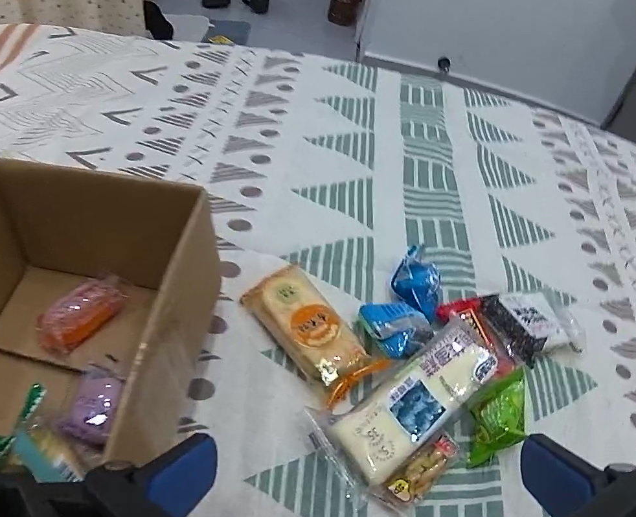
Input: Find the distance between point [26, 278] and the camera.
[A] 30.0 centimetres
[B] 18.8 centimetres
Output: [A]
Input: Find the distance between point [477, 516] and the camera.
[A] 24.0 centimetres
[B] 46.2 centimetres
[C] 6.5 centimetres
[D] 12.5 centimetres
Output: [A]
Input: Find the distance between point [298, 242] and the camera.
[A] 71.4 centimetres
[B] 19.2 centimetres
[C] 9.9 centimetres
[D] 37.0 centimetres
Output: [D]
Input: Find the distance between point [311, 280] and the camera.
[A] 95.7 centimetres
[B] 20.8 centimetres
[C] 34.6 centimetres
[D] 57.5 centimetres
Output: [C]
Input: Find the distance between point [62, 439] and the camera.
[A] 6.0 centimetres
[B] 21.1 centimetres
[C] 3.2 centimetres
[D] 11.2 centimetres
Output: [B]
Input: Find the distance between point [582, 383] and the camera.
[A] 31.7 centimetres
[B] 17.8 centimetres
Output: [A]
